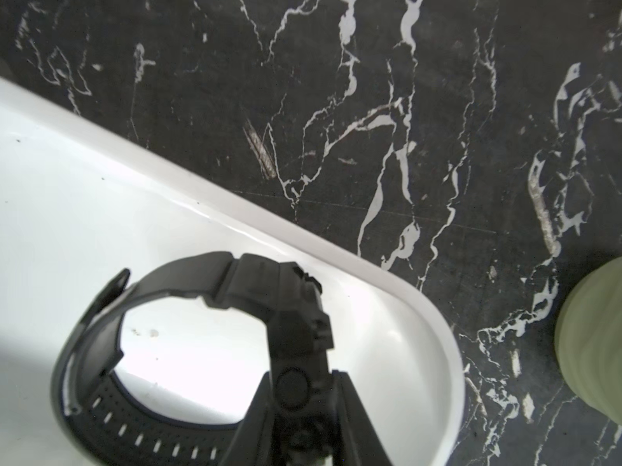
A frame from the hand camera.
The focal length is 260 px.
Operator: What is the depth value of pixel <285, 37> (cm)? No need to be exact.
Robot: About 13 cm
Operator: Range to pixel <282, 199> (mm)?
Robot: About 141 mm
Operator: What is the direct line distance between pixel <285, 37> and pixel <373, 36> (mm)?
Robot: About 46 mm
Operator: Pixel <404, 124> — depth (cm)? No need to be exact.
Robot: About 15 cm
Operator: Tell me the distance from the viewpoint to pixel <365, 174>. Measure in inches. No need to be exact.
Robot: About 6 in
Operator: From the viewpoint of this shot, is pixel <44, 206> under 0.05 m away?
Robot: No
